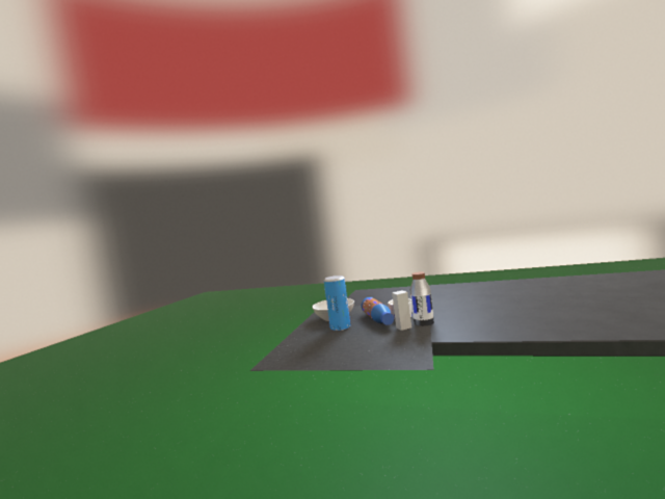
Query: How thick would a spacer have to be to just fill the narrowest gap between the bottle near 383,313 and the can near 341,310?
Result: Around 5.5cm
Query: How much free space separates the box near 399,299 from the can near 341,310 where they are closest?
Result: Around 11.8cm
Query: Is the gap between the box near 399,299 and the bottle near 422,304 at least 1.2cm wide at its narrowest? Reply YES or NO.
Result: YES
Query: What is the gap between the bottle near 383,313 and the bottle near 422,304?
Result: Around 4.9cm
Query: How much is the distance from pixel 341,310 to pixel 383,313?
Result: Around 10.5cm
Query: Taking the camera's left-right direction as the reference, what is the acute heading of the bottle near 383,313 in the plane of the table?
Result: Around 79 deg
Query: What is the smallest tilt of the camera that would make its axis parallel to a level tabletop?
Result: Around 4 deg
